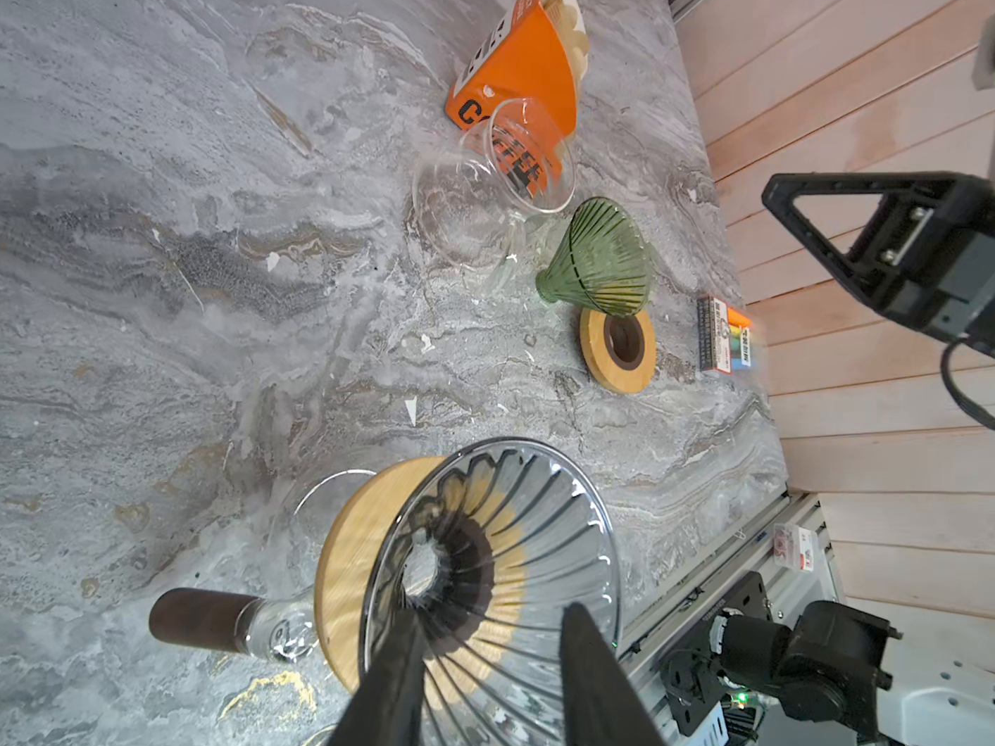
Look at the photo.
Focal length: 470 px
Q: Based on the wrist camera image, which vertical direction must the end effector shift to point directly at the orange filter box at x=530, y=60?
That's a move up.

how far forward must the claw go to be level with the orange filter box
Still 349 mm.

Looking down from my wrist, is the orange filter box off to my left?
no

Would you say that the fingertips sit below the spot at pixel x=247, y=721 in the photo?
No.

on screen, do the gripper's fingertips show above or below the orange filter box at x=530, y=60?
The gripper's fingertips appear below the orange filter box at x=530, y=60 in the picture.

